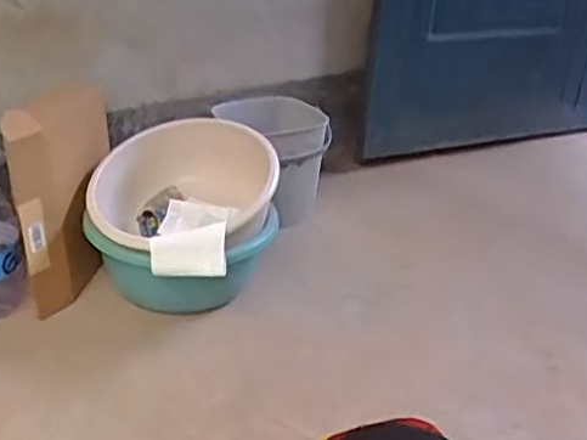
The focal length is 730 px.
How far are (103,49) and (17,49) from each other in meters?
0.310

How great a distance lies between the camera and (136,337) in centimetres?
131.2

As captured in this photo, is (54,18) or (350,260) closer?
(54,18)

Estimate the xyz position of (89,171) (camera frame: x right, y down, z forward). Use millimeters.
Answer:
(-387, -91, 1376)

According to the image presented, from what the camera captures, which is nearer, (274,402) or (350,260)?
(274,402)

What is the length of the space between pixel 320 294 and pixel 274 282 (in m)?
0.095

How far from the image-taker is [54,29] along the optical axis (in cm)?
129.4

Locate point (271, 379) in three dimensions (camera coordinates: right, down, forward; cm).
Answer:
(-3.8, 27.7, 126.5)

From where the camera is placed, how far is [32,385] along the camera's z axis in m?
1.179

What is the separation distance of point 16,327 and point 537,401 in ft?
3.045

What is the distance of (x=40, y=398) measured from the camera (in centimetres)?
115.9

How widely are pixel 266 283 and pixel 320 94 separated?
2.293 feet

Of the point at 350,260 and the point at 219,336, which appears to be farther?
the point at 350,260

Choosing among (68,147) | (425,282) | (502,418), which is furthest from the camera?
(425,282)

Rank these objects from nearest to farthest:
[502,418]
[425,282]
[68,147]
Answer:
[502,418] → [68,147] → [425,282]

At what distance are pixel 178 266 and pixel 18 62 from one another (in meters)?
0.445

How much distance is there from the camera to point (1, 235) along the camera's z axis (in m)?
1.311

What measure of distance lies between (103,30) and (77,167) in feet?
1.083

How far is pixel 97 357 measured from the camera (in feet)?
4.136

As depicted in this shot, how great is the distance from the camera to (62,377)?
1.199 m

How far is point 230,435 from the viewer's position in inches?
43.54

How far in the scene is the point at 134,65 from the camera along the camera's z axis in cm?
154.8

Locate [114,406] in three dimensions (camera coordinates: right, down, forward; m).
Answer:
(-0.285, 0.297, 1.156)
